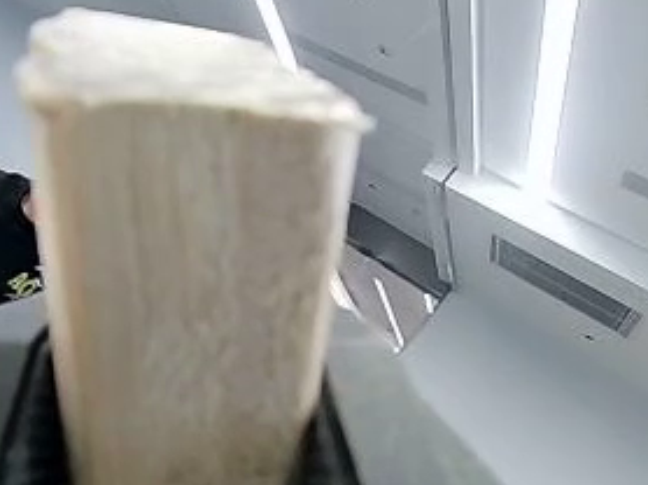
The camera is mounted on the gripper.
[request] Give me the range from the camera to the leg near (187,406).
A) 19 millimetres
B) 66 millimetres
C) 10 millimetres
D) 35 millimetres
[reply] B) 66 millimetres
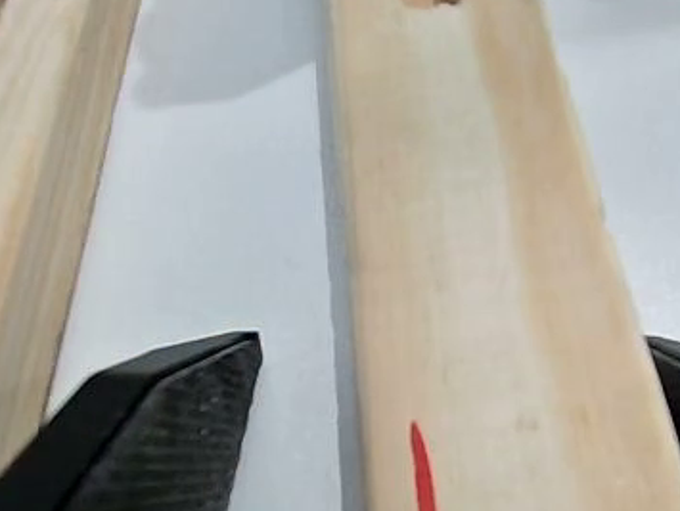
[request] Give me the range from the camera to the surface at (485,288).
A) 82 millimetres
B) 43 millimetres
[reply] A) 82 millimetres
